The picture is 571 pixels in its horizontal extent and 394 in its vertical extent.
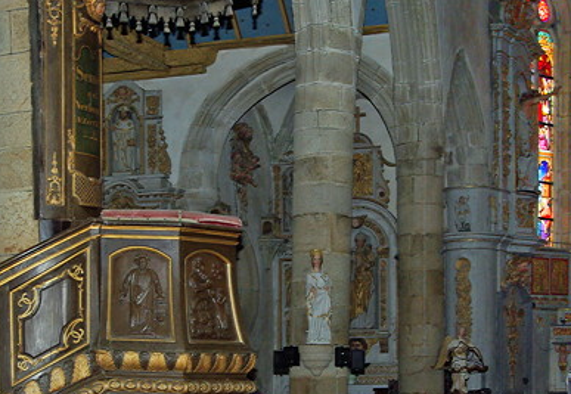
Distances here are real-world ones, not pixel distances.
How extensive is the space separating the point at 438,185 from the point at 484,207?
2.56 metres

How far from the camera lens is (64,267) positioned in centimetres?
633

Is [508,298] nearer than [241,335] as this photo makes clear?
No

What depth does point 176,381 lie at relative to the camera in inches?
243

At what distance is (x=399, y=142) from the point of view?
57.6 ft

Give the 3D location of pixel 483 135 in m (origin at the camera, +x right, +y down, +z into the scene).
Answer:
(2.97, -0.93, 20.11)

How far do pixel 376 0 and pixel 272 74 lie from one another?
189 centimetres

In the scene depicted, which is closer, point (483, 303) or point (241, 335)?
point (241, 335)

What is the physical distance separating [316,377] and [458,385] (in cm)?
441

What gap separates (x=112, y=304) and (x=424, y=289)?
37.5 ft

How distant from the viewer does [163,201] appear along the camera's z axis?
1885 centimetres

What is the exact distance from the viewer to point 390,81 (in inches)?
724

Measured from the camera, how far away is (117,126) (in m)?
19.1

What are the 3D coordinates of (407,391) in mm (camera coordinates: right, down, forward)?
(1599, 2546, 17426)

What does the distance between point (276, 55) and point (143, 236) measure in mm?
12435

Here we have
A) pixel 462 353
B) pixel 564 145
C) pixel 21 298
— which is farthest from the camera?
pixel 564 145

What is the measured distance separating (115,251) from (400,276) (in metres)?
11.6

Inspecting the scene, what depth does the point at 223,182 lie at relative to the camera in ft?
64.9

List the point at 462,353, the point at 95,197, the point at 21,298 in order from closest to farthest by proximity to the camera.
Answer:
the point at 21,298
the point at 95,197
the point at 462,353

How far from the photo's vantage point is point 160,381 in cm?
617

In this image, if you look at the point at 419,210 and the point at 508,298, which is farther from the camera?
the point at 508,298

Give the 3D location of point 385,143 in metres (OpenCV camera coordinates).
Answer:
(1.53, -0.81, 20.38)

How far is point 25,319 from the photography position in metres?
6.33
